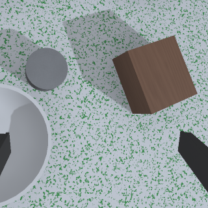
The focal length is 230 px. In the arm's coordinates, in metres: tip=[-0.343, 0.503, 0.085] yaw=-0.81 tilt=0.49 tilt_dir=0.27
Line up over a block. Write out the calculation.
Block: pixel (154, 76)
Where the gripper would land: (65, 129)
Error right in the image ≈ 0.075 m
Error up in the image ≈ 0.047 m
Image right, in the arm's axes = (cos(yaw), sin(yaw)) = (cos(-0.81), sin(-0.81)) = (0.689, -0.724)
Image up, in the arm's axes = (-sin(yaw), cos(yaw)) = (0.724, 0.689)
Move = error right * image right + error up * image up = 0.075 * (0.689, -0.724) + 0.047 * (0.724, 0.689) = (0.086, -0.022) m
New position = tip + move = (-0.343, 0.503) + (0.086, -0.022) = (-0.257, 0.481) m
Distance to move = sqrt(0.086^2 + (-0.022)^2) = 0.089 m
Lined up before the move (within 0.02 m)? 0.089 >= 0.02, so no
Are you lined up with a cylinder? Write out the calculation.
Cylinder: pixel (46, 69)
Where the gripper would land: (65, 129)
Error right in the image ≈ -0.023 m
Error up in the image ≈ 0.053 m
Image right, in the arm's axes = (cos(yaw), sin(yaw)) = (cos(-0.81), sin(-0.81)) = (0.689, -0.724)
Image up, in the arm's axes = (-sin(yaw), cos(yaw)) = (0.724, 0.689)
Move = error right * image right + error up * image up = -0.023 * (0.689, -0.724) + 0.053 * (0.724, 0.689) = (0.023, 0.053) m
New position = tip + move = (-0.343, 0.503) + (0.023, 0.053) = (-0.320, 0.556) m
Distance to move = sqrt(0.023^2 + 0.053^2) = 0.058 m
Lined up (within 0.02 m)? 0.058 >= 0.02, so no
